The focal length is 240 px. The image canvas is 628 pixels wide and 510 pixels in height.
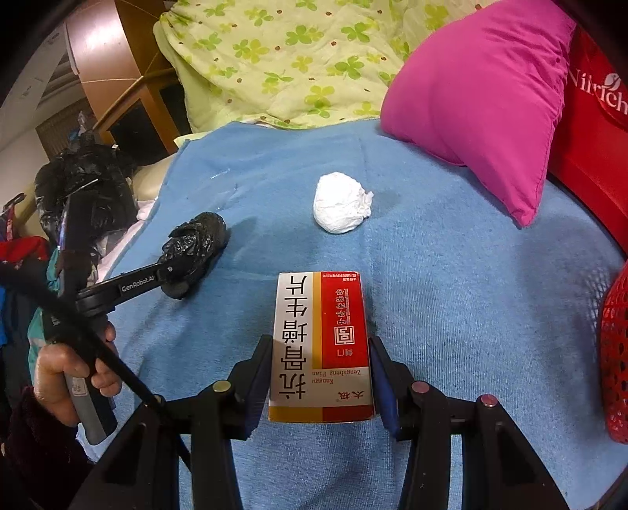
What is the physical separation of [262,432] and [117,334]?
0.27 m

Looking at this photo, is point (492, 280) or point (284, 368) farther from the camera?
point (492, 280)

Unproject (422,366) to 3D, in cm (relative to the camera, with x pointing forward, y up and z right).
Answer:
(13.8, -5.8, 6.7)

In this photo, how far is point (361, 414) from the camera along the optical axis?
90mm

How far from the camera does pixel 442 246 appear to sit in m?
0.19

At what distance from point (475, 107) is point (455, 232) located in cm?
14.8

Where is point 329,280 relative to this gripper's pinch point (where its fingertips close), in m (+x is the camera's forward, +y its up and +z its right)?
(0.001, 0.034, 0.005)

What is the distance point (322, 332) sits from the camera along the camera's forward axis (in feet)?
0.37

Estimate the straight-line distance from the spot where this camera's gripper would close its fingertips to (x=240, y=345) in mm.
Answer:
90

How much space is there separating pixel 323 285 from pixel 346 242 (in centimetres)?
10.4

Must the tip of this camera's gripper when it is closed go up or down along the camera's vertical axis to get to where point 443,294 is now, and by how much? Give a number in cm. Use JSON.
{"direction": "up", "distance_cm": 2.3}

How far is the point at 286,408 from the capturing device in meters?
0.09

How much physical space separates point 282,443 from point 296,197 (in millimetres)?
277

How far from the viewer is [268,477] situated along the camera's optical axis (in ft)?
0.38

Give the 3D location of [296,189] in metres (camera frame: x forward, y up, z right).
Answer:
(0.321, 0.123, -0.031)

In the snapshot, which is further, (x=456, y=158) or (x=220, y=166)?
(x=220, y=166)

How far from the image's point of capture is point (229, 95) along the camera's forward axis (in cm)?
70.0

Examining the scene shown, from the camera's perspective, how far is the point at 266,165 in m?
0.42

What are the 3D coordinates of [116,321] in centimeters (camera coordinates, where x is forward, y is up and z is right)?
(26.5, -6.7, -30.3)

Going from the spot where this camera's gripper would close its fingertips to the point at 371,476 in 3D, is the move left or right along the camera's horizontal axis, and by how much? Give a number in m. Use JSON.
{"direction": "right", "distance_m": 0.030}

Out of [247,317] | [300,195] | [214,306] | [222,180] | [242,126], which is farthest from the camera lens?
[242,126]

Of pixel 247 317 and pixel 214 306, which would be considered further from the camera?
pixel 214 306

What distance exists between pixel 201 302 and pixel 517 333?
0.29 meters

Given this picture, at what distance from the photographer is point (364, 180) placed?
284 millimetres

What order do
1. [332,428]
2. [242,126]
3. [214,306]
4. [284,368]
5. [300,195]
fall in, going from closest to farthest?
[284,368] < [332,428] < [214,306] < [300,195] < [242,126]

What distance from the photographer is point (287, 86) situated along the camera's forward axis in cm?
59.4

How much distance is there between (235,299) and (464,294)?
202 millimetres
